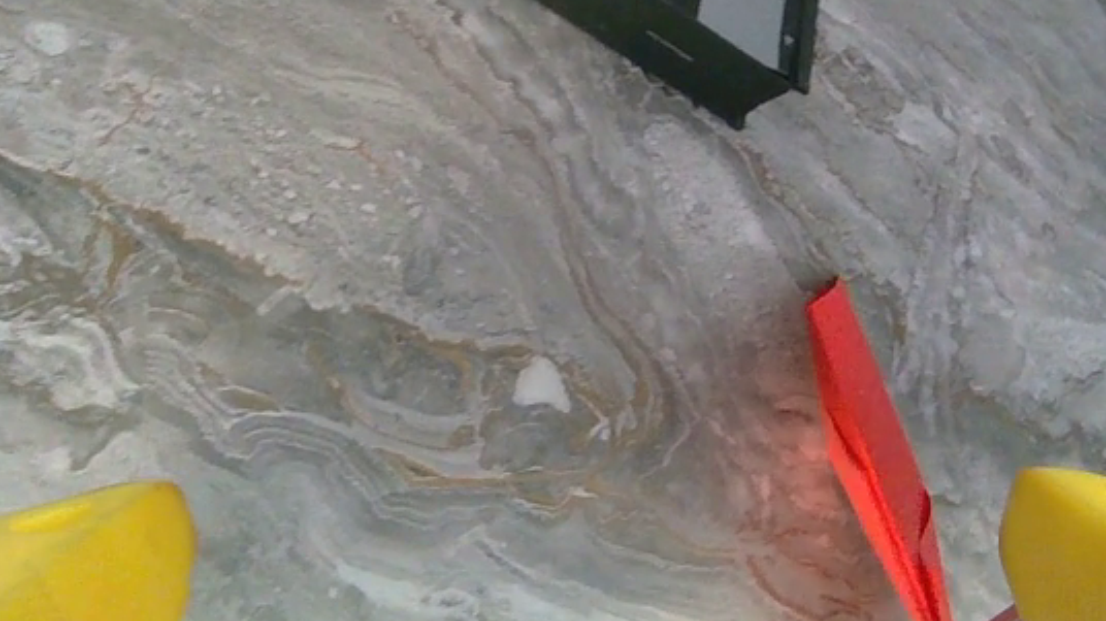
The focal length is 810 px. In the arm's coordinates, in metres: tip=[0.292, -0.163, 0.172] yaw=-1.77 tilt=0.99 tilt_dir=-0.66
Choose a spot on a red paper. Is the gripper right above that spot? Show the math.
Red paper: at (869, 450)
Going straight down, the gripper lands at: (258, 537)
Gap right in the picture ≈ 0.224 m
Gap up in the picture ≈ 0.035 m
Picture right, in the arm's axes = (cos(yaw), sin(yaw)) = (cos(-1.77), sin(-1.77)) = (-0.198, -0.980)
Picture up, in the arm's axes = (-sin(yaw), cos(yaw)) = (0.980, -0.198)
Move = gap right × picture right + gap up × picture up = 0.224 × (-0.198, -0.980) + 0.035 × (0.980, -0.198) = (-0.010, -0.226) m
Target = tip + move = (0.292, -0.163) + (-0.010, -0.226) = (0.282, -0.389) m
Length of the move = √((-0.010)² + (-0.226)²) = 0.226 m
Lined up (within 0.02 m)? 0.226 ≥ 0.02, so no
